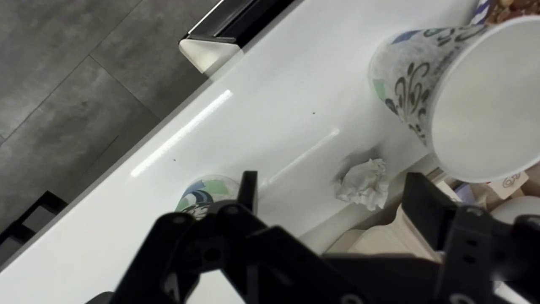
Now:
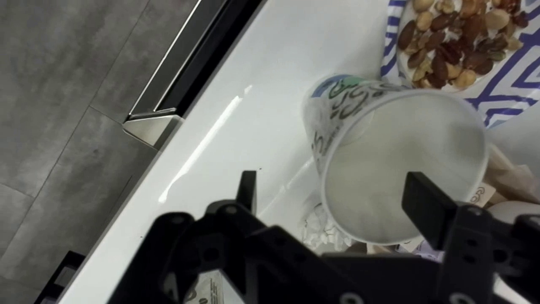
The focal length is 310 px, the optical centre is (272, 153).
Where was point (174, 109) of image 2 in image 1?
[234, 39]
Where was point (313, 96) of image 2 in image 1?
[395, 42]
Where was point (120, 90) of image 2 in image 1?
[125, 47]
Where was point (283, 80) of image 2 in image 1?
[361, 27]
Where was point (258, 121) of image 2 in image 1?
[325, 63]
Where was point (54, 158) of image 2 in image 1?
[37, 101]
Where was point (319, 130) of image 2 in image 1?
[417, 60]
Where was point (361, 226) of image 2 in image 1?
[444, 158]
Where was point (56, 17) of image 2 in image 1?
out of view
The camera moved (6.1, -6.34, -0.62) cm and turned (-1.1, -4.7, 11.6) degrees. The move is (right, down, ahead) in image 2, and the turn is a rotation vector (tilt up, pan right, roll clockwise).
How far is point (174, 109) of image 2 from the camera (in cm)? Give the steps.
Match in image 1: (234, 39)
Lens distortion: small
Corrected for the turn = (234, 39) rotated by (1.1, 4.7, -11.6) degrees = (237, 41)
Parallax in y = 41 - 109 = -68 px
Pixels from centre = 41 - 153 = -112 px
Depth = (focal length × move down - pixels from centre × move ahead) / parallax = (310 × (-6.34) - (-112) × (-0.62)) / (-68) = (-1965.4 - 69.44) / (-68) = -2034.84 / (-68) = 29.9 cm
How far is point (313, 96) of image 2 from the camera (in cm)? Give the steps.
Match in image 1: (395, 42)
Lens distortion: small
Corrected for the turn = (395, 42) rotated by (1.1, 4.7, -11.6) degrees = (399, 5)
Parallax in y = 5 - 96 = -91 px
Pixels from centre = 5 - 153 = -148 px
Depth = (focal length × move down - pixels from centre × move ahead) / parallax = (310 × (-6.34) - (-148) × (-0.62)) / (-91) = (-1965.4 - 91.76) / (-91) = -2057.16 / (-91) = 22.6 cm
